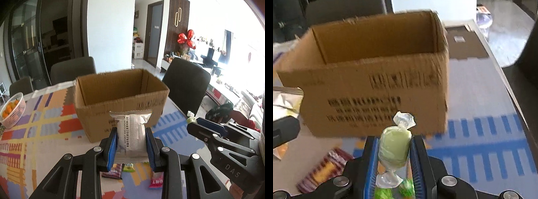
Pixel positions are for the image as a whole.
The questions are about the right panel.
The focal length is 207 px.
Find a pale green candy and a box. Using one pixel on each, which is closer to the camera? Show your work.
Pale green candy: at (394, 147), depth ≈ 11.9 cm
Box: at (377, 90), depth ≈ 25.8 cm
Depths: 11.9 < 25.8
Closer: pale green candy
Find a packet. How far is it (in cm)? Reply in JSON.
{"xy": [278, 105], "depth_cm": 13.8}
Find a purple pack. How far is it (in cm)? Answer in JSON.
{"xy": [323, 170], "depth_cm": 27.2}
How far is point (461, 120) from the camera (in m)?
0.331
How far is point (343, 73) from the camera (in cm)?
24.3
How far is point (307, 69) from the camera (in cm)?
24.5
